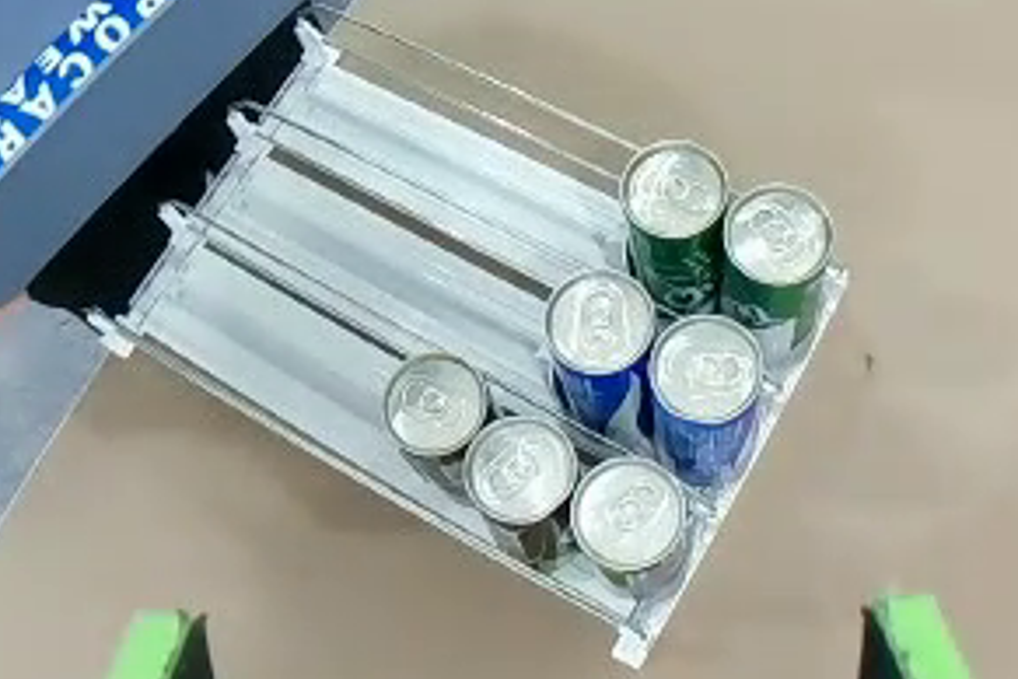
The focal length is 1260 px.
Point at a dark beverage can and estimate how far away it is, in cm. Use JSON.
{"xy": [599, 320], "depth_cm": 57.5}
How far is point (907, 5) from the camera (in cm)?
78.8
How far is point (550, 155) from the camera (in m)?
0.770
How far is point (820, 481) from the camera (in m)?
0.675
